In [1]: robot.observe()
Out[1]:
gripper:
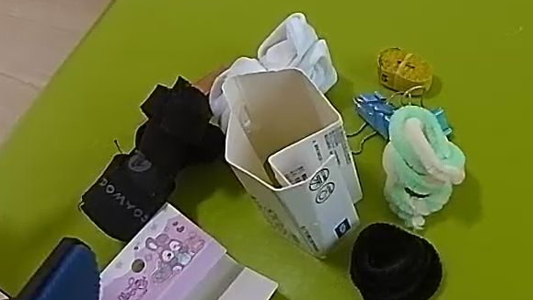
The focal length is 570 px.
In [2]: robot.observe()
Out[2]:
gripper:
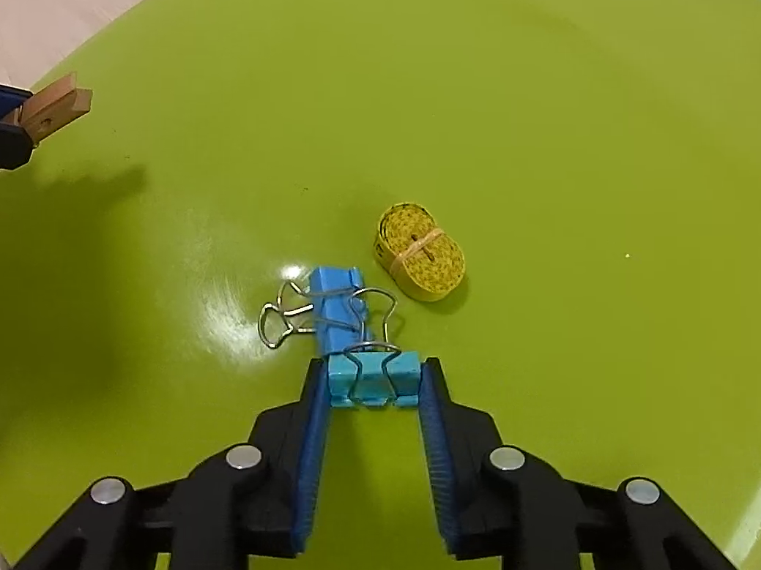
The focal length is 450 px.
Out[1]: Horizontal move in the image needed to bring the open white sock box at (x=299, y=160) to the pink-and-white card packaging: left.
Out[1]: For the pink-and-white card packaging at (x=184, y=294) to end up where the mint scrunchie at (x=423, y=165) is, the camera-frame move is 10.1 cm to the right, 5.6 cm up and 0.6 cm forward.
